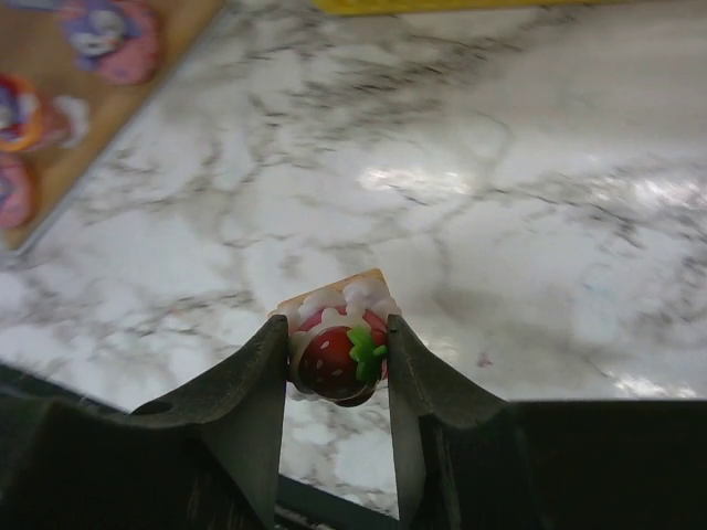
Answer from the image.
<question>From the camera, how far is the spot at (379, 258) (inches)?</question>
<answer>10.0</answer>
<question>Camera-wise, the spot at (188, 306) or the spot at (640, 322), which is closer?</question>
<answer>spot at (640, 322)</answer>
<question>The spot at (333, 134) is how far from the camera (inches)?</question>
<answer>10.2</answer>
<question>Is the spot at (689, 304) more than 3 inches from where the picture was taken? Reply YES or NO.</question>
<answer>YES</answer>
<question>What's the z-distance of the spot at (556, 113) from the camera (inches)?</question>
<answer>8.3</answer>
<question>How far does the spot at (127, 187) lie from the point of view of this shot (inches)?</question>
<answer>13.0</answer>
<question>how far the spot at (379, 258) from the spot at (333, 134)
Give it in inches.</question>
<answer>3.2</answer>
